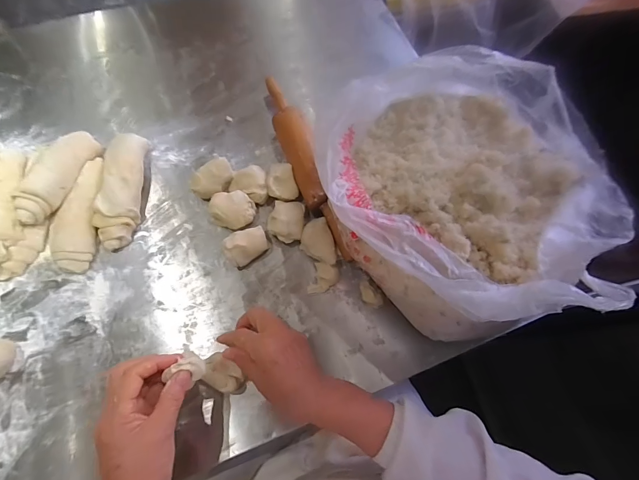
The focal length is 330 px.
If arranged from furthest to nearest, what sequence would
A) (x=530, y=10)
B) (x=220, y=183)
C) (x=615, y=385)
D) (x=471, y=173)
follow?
(x=615, y=385)
(x=530, y=10)
(x=220, y=183)
(x=471, y=173)

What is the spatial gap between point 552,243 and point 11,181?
0.652 m

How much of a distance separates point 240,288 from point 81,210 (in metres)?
0.241

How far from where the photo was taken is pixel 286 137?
0.503 metres

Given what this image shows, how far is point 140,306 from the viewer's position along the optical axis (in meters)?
0.436

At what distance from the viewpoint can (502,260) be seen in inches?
13.01

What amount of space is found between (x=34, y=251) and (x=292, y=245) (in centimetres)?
35.0

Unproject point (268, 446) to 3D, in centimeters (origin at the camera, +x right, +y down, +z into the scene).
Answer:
(-7.6, 30.7, 49.0)

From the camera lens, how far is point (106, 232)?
1.483 ft

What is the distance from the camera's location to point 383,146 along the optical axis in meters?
0.434

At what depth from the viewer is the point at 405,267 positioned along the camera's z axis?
0.988ft

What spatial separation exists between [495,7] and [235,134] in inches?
24.90

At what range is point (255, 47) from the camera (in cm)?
61.5

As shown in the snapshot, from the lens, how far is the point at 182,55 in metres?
0.596

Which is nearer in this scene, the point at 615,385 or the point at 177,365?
the point at 177,365

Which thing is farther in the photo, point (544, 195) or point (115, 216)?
point (115, 216)

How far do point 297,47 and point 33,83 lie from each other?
0.459 meters

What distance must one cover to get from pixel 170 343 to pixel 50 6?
2.117 metres

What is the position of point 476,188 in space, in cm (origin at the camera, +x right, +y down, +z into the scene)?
(17.6, -5.7, 36.8)

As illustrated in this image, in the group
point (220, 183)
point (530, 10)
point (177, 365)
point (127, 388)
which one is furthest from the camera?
point (530, 10)

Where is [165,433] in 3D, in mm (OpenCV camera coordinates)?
(-140, 175, 298)

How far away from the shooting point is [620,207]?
30.1 centimetres

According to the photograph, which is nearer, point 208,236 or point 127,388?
point 127,388
